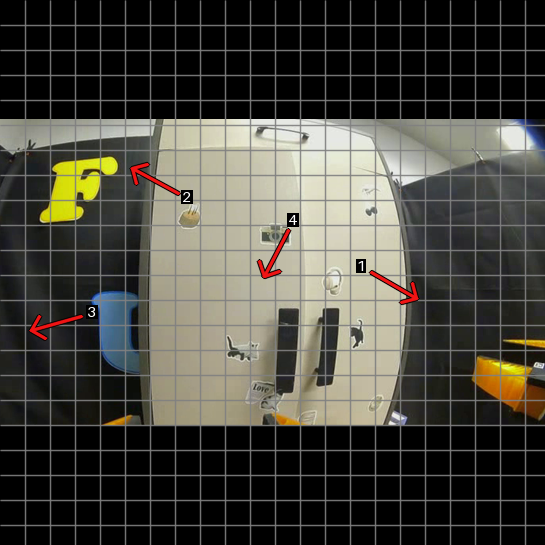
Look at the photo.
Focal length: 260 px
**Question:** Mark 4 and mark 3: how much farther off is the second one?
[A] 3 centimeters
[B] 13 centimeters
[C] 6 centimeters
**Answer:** [B]

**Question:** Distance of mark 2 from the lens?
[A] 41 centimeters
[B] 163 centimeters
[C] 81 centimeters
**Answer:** [C]

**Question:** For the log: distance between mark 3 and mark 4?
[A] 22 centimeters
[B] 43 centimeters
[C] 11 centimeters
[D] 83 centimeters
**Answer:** [D]

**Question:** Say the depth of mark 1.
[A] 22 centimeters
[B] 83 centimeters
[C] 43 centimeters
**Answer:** [B]

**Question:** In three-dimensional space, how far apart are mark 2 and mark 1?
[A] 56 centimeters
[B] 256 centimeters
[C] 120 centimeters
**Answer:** [C]

